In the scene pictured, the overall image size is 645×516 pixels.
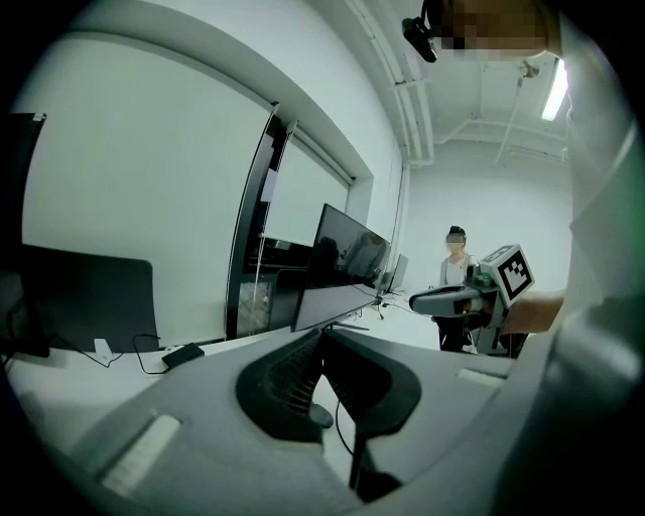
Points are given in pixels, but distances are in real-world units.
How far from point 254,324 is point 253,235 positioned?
51.9cm

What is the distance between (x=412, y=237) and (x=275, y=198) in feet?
6.798

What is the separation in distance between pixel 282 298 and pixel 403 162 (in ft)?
8.656

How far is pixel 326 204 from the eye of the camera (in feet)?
1.182

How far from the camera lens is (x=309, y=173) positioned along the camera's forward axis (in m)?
0.872

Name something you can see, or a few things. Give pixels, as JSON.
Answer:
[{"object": "mouse", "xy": [318, 413]}, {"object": "person", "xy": [457, 271]}]

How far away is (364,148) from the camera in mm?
964

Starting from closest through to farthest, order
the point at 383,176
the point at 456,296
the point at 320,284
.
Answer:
the point at 456,296 < the point at 320,284 < the point at 383,176

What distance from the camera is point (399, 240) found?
2.011 metres

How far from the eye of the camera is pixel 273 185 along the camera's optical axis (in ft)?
2.351

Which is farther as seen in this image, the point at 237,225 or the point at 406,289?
the point at 406,289

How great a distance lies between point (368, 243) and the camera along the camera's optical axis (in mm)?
585

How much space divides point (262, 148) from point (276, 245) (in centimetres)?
51.0

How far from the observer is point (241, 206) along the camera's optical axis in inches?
22.28

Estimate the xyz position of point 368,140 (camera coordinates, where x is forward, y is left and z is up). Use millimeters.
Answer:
(1002, -374, 901)

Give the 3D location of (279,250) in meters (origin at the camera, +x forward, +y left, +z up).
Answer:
(0.837, 0.231, 0.025)

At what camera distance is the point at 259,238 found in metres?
0.735

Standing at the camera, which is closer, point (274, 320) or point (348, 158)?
point (274, 320)
